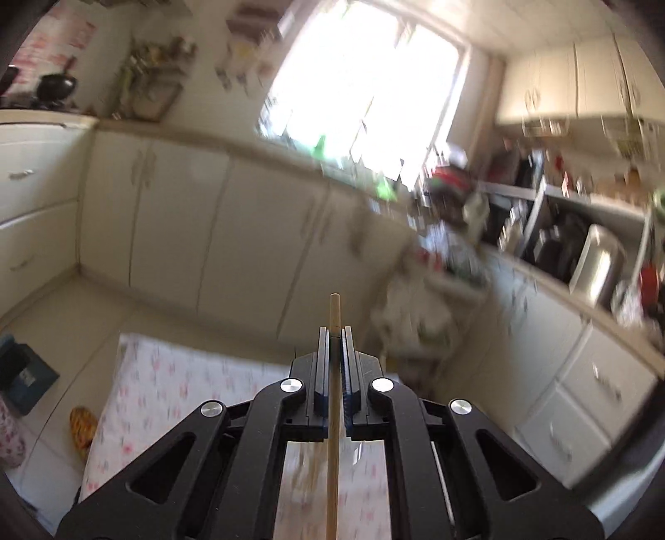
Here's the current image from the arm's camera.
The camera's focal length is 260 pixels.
Prompt: Looking at this photo, is the point at column 351, row 148 or the point at column 419, row 386 farther from where the picture was taken?
[A] the point at column 351, row 148 [B] the point at column 419, row 386
Response: [A] the point at column 351, row 148

Prompt: What's the range from the camera to the point at column 410, row 59?
[A] 1.26m [B] 3.52m [C] 2.11m [D] 5.87m
Response: [A] 1.26m

Prompt: Of the point at column 277, row 101 and the point at column 290, row 280, which one is farther from the camera?
[A] the point at column 277, row 101 [B] the point at column 290, row 280
Response: [A] the point at column 277, row 101

Prompt: depth from camera for the point at column 251, row 103
[A] 0.28m [B] 0.14m [C] 1.18m [D] 0.58m
Response: [C] 1.18m

Prompt: From this vantage point, how far off is the point at column 310, row 137?
[A] 1.37m [B] 6.08m [C] 2.89m
Response: [A] 1.37m

Prompt: Based on this photo, what's the distance between the point at column 251, row 103 and the point at column 410, row 59?
[A] 0.60m [B] 1.13m [C] 0.31m [D] 2.16m
Response: [B] 1.13m

Prompt: What's the straight distance from the point at column 277, row 101 over to the point at column 419, row 386?
[A] 1.71m [B] 3.59m
Response: [A] 1.71m

